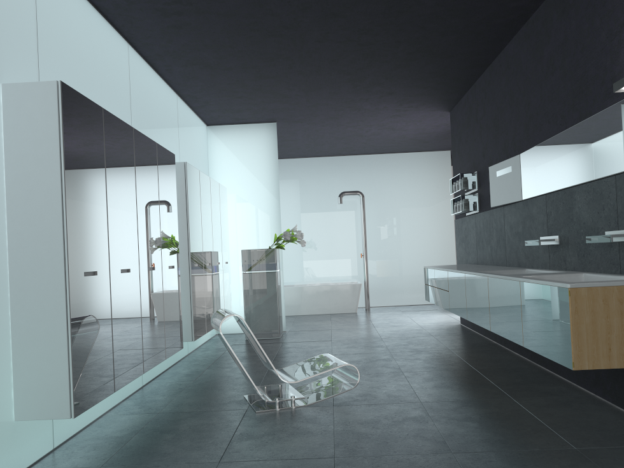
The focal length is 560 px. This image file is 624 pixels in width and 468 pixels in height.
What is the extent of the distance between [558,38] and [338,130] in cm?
612

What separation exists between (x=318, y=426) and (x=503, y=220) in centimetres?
409

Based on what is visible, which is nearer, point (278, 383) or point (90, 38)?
point (90, 38)

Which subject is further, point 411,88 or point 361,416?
point 411,88

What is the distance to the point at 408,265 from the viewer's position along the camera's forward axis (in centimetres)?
1388

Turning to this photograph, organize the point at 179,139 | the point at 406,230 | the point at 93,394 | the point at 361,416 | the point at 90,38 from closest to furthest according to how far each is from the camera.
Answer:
the point at 93,394, the point at 361,416, the point at 90,38, the point at 179,139, the point at 406,230

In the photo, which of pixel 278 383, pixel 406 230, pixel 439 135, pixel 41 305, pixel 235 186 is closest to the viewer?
pixel 41 305

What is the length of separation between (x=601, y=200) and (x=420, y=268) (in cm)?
930

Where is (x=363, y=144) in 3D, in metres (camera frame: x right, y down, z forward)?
(1.16, -2.01, 12.80)

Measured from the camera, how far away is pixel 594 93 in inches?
186

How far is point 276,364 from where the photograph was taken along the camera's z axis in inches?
278

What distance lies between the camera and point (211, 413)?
4930 millimetres

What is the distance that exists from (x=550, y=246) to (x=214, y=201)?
4912mm

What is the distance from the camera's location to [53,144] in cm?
373

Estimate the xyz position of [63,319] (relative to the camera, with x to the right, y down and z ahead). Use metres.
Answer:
(-1.62, 0.56, 3.68)

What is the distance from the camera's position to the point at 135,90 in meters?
6.46

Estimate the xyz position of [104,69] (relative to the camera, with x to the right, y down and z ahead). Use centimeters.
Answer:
(-202, -160, 556)

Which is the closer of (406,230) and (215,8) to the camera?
(215,8)

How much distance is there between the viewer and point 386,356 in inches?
284

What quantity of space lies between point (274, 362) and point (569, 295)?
14.3 ft

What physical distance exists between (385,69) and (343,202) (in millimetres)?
6558

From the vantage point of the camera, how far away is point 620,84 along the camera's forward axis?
155 inches

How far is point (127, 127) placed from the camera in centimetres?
496
